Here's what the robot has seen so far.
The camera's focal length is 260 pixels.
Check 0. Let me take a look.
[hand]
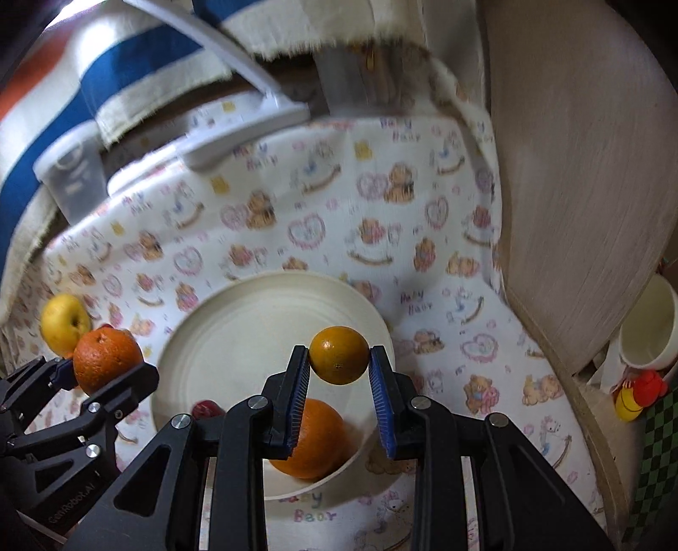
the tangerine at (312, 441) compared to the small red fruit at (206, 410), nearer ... the tangerine
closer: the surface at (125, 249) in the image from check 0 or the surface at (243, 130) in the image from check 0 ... the surface at (243, 130) in the image from check 0
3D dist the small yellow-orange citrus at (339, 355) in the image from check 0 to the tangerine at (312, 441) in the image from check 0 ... 51 mm
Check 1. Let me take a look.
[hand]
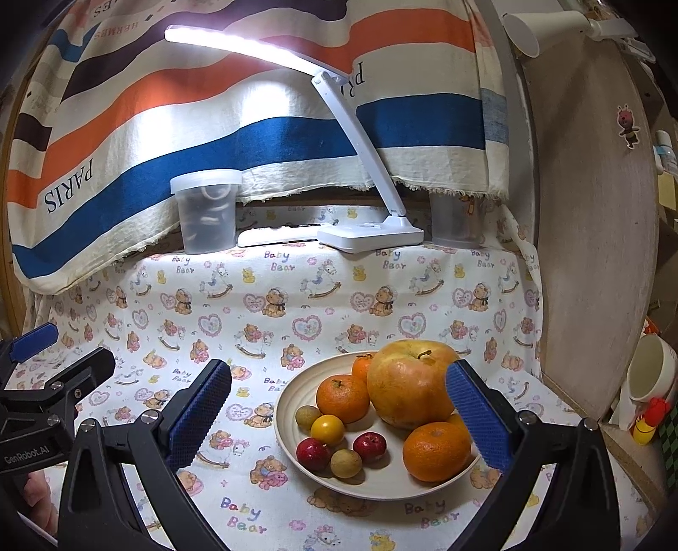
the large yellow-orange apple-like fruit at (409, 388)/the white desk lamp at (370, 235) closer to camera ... the large yellow-orange apple-like fruit
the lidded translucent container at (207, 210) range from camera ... 292 mm
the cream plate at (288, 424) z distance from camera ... 205 mm
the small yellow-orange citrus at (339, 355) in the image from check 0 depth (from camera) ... 110 mm
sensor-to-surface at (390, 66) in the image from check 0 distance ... 168 mm
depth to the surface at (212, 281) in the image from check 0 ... 258 mm
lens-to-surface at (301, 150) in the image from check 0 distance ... 201 mm
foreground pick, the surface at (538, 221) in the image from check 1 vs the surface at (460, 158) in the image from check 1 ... the surface at (460, 158) in the image from check 1
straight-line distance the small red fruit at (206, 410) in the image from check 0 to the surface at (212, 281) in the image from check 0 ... 148 mm
